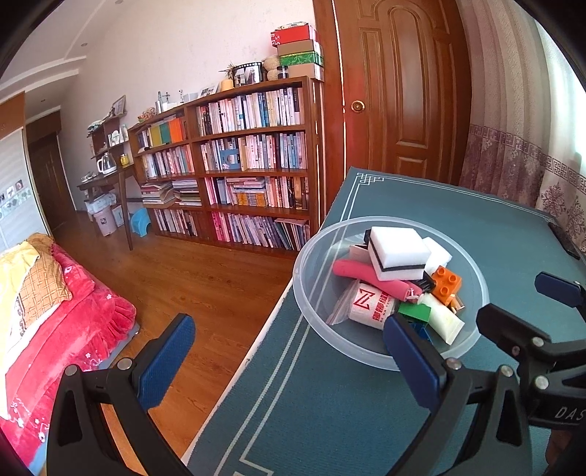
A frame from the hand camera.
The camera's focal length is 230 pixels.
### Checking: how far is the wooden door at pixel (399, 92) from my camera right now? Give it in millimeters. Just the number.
845

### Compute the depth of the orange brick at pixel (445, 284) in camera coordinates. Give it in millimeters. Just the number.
188

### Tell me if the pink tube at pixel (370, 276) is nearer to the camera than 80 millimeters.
No

